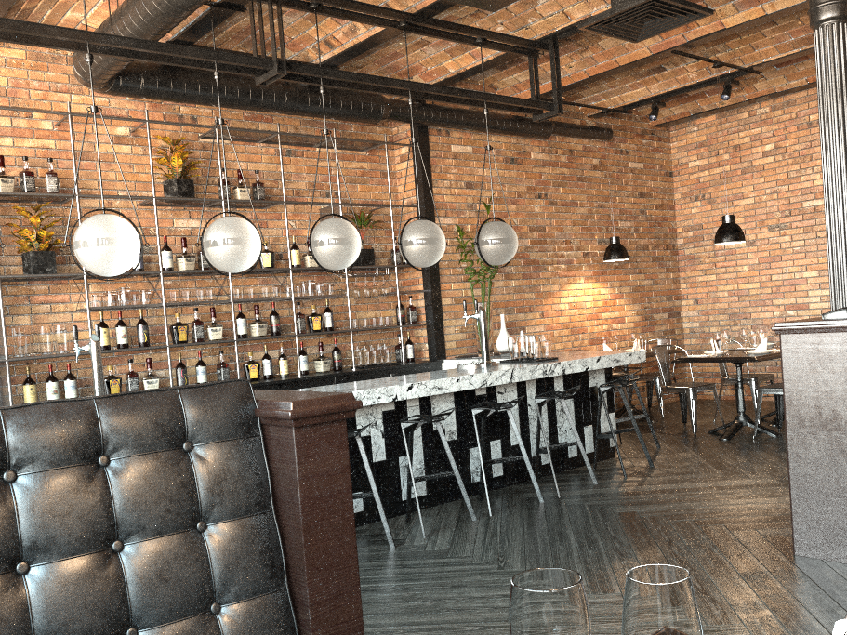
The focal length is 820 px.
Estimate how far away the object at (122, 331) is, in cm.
631.6
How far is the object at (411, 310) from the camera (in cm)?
808.6
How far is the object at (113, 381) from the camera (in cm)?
622.9
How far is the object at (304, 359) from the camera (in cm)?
730.2
